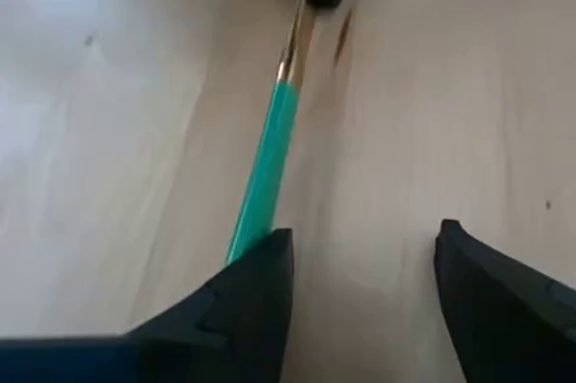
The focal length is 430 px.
required vertical end effector shift to the green handle, wrist frame: up by 0.011 m
the green handle left-right relation to gripper: left
